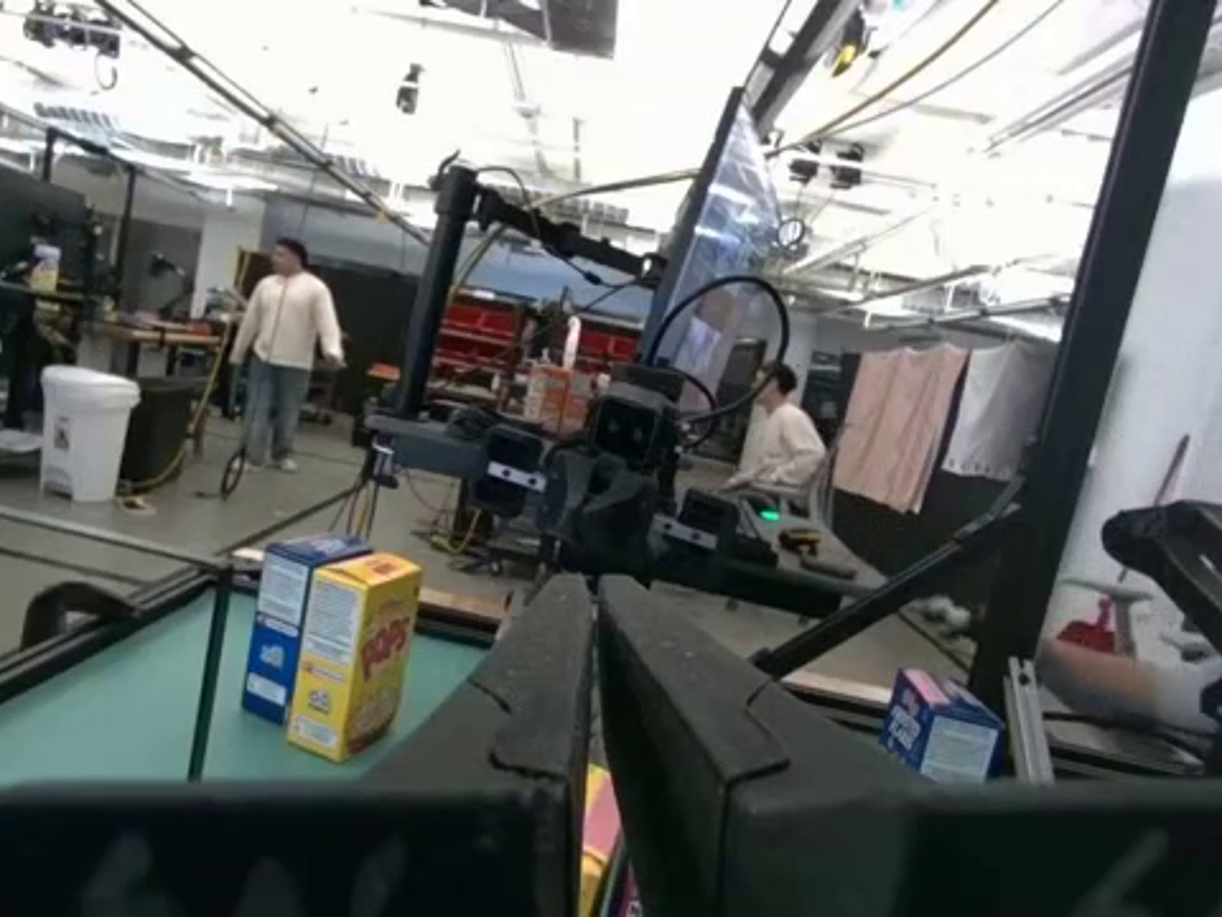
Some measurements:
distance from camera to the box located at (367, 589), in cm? 52.1 centimeters
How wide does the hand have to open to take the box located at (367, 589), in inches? 2.8 inches
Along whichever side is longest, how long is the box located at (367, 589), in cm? 13.4 centimeters
